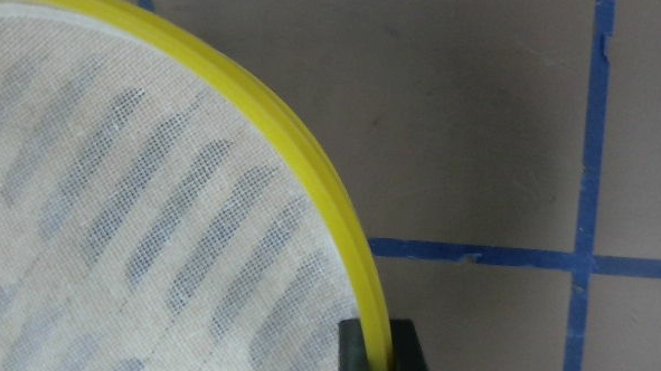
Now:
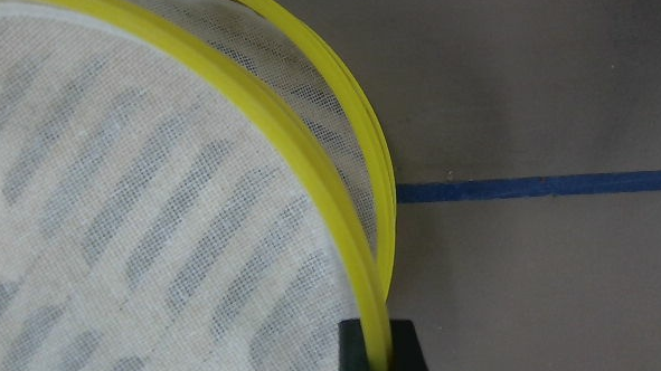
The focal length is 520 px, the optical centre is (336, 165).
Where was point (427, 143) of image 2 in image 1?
out of view
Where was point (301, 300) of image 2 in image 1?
moved
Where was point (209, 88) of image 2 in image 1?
moved
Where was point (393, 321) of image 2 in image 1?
on the gripper
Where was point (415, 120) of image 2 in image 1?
out of view
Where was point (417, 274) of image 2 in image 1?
out of view
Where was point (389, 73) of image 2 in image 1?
out of view
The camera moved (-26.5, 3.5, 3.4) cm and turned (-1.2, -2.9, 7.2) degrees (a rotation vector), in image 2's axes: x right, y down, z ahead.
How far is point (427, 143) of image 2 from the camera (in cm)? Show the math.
Match in image 1: out of view, so can't triangulate
Depth ≈ 26.4 cm
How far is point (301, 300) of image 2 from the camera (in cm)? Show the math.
Match in image 1: it moved, so can't triangulate
Depth ≈ 16.6 cm
